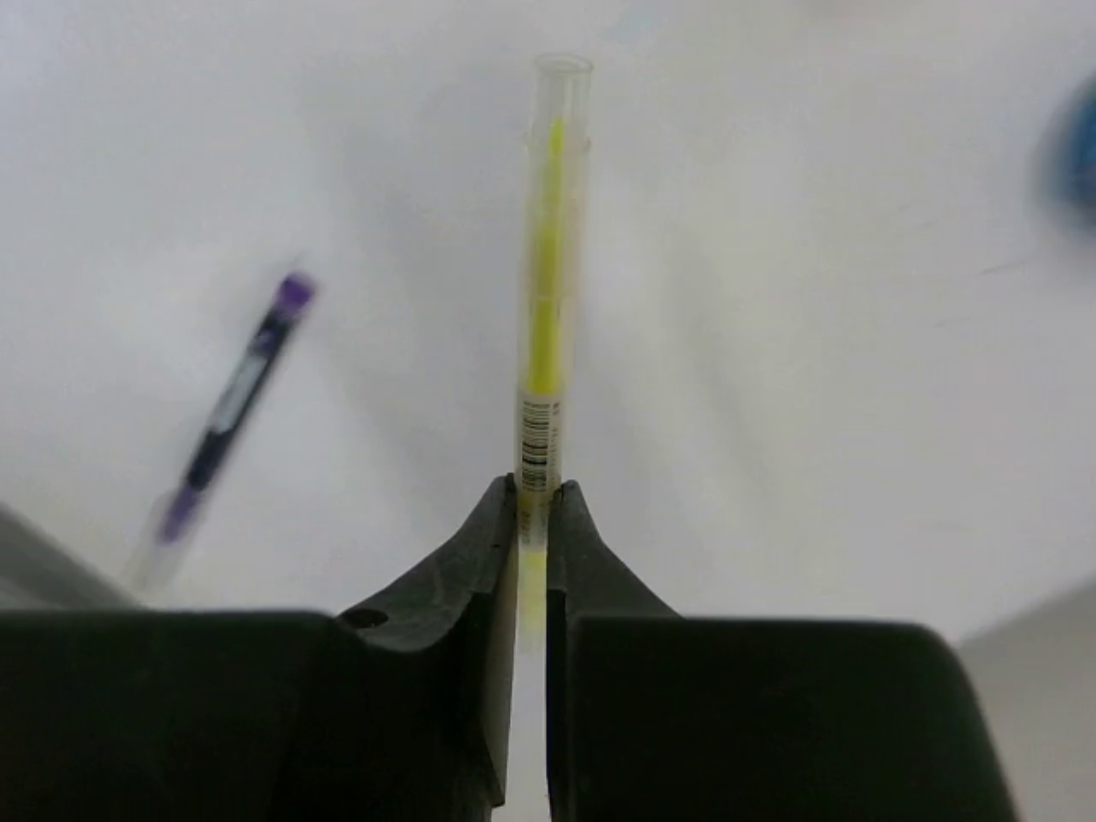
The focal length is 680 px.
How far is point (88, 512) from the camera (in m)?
0.234
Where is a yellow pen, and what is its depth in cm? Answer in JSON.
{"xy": [553, 206], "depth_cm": 19.9}
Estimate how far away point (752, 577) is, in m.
0.328
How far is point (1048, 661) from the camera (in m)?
0.432
